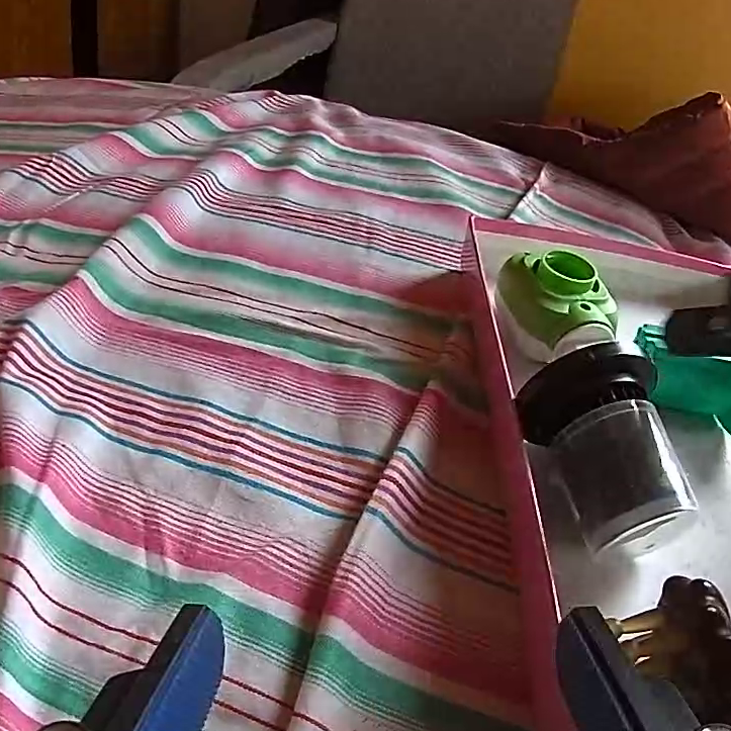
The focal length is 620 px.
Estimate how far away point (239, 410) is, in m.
0.248
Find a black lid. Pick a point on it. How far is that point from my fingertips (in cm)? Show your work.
Where the fingertips would meet: pixel (385, 613), depth ≈ 13.1 cm
Black lid: pixel (597, 375), depth ≈ 20.5 cm
Ahead = object depth − fingertip depth = 20.5 − 13.1 = 7.4 cm
Right of the fingertips ≈ 7.3 cm
Down from the fingertips ≈ -6.1 cm
Total distance = √(ahead² + right² + down²) = √(7.4² + 7.3² + (-6.1)²) = 12.1 cm
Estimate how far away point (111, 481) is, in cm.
21.5
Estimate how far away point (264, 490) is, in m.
0.220
